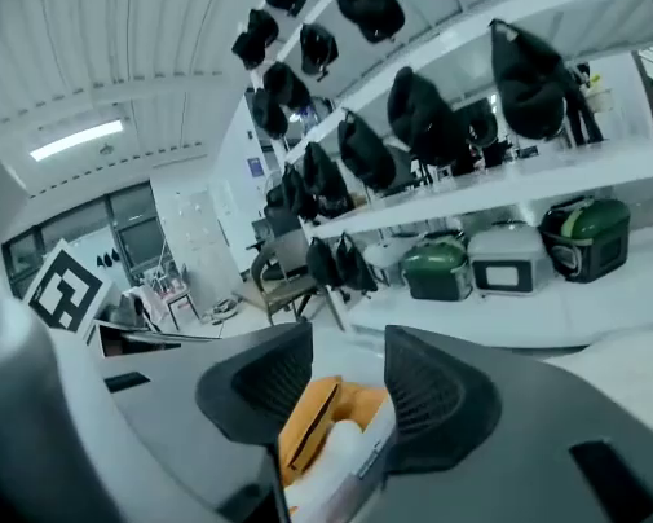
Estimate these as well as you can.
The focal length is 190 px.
If I'm looking through this camera, how far away is point (318, 234) in inches? Tell me briefly.
Its depth is about 35.5in.
Estimate depth: point (441, 299). [inches] Tell me briefly.
Point (441, 299) sits about 30.8in away.
Estimate, in the real 3D scene, the distance from point (397, 244) to point (257, 158). [inches] Tell me briefly.
~172.5in
Say whether point (257, 158) is located less than 230in from the camera that shot this. Write 1 for yes and 0 for no.
1
Out of point (189, 201) and point (351, 99), which one is the farther away? Tell me briefly.
Point (189, 201) is deeper.
Is it point (226, 276) or point (397, 244) that's closer to the camera? Tell me briefly.
It's point (397, 244).
